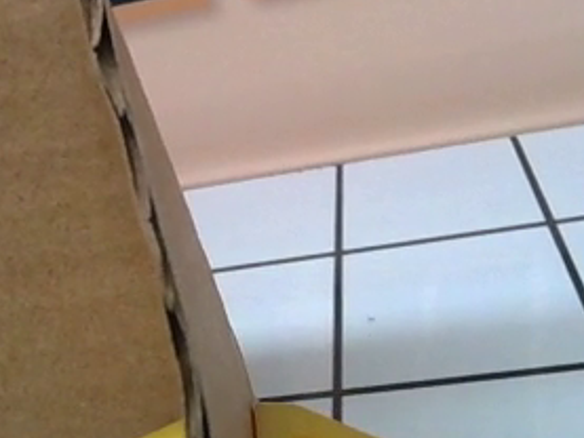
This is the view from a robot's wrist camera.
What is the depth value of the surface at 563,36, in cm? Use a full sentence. The z-distance from the camera to the surface at 563,36 is 49 cm.
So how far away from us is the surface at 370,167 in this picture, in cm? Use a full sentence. The distance between the lens and the surface at 370,167 is 49 cm.
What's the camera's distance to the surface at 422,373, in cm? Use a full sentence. The range from the camera to the surface at 422,373 is 33 cm.
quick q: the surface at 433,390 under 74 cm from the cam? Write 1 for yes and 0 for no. 1
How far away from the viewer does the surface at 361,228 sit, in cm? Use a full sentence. The distance between the lens and the surface at 361,228 is 43 cm.
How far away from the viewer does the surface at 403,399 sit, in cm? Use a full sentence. The camera sees the surface at 403,399 at a depth of 32 cm.
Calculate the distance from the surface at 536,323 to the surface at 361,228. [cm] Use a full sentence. The segment joining the surface at 536,323 and the surface at 361,228 has a length of 11 cm.
